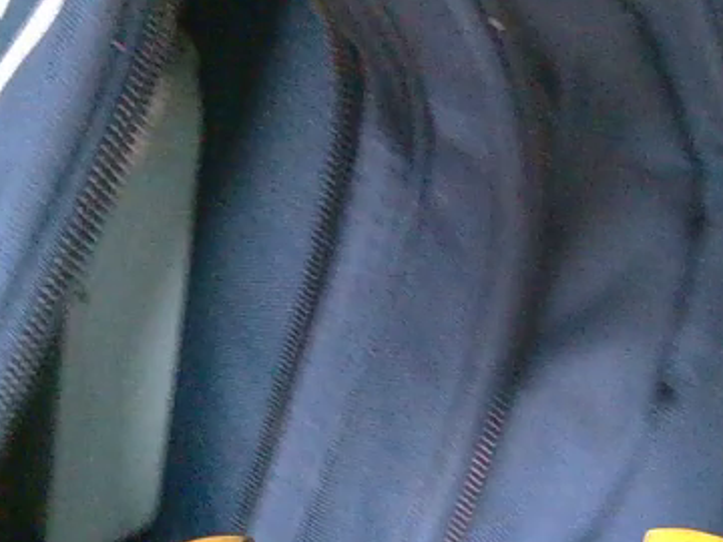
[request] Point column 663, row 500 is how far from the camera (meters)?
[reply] About 0.155 meters
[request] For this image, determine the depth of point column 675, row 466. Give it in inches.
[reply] About 6.1 inches
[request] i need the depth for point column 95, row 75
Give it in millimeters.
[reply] About 135 millimeters
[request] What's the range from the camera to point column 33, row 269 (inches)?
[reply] About 5.6 inches
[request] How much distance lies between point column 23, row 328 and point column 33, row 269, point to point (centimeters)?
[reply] About 1.1 centimeters
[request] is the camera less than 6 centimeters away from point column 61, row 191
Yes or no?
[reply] No
